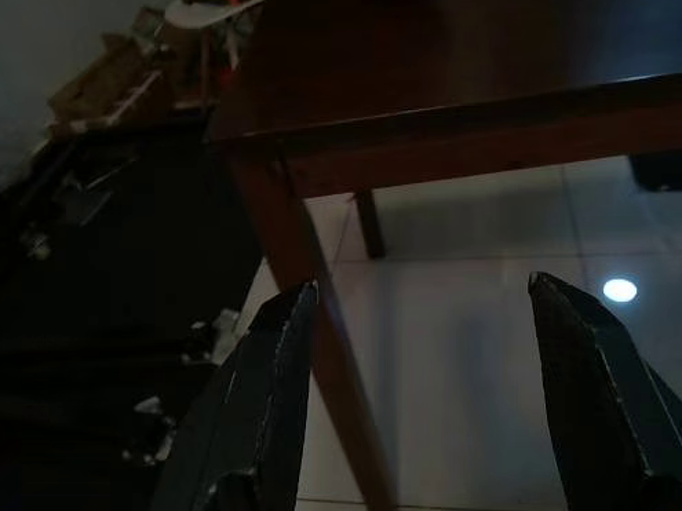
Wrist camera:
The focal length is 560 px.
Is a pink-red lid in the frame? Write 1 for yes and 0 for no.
0

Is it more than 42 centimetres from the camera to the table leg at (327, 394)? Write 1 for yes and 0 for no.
1

